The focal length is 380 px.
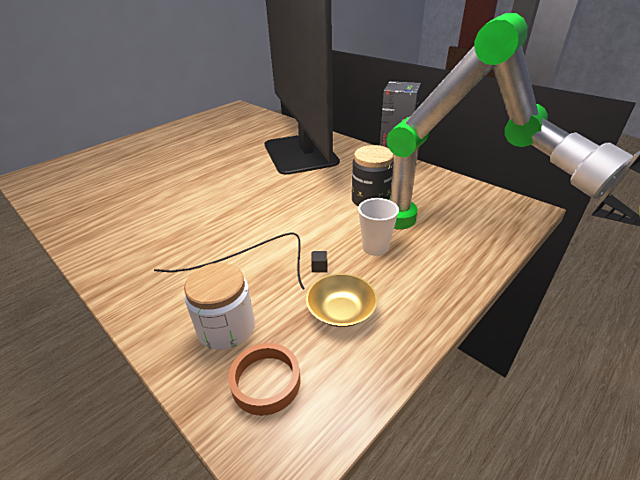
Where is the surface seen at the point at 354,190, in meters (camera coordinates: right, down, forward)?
(0.075, -0.107, 0.836)

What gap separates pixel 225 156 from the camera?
1084 millimetres

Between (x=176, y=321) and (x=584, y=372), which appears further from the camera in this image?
(x=584, y=372)

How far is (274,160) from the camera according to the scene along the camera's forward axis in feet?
3.378

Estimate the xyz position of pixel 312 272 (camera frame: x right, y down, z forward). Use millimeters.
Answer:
(-13, 58, 687)

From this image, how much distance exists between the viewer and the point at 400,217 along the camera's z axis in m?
0.762

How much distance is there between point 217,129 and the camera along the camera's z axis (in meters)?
1.243

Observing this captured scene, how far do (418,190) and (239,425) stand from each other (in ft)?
2.114

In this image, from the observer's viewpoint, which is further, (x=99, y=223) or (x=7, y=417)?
(x=7, y=417)

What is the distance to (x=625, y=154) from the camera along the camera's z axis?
55.5 cm

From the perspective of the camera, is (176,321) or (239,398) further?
(176,321)

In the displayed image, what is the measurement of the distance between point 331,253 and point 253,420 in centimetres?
34.0

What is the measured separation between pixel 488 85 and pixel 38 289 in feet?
7.128

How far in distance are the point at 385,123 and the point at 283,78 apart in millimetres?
348

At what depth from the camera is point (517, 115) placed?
0.625m

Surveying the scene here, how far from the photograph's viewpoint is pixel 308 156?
1044 millimetres

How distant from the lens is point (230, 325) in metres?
0.530
